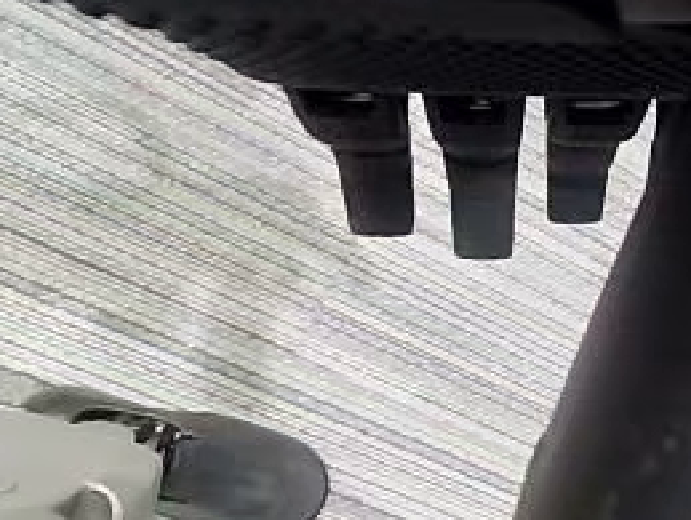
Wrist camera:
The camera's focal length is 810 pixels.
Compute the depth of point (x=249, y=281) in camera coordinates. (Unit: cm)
58.5 centimetres

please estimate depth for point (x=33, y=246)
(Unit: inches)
22.4 inches

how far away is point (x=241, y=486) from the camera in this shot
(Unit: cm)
52.3 centimetres

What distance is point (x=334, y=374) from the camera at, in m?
0.588 metres

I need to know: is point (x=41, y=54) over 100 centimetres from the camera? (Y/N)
N

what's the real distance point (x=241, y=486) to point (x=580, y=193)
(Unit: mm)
375 millimetres

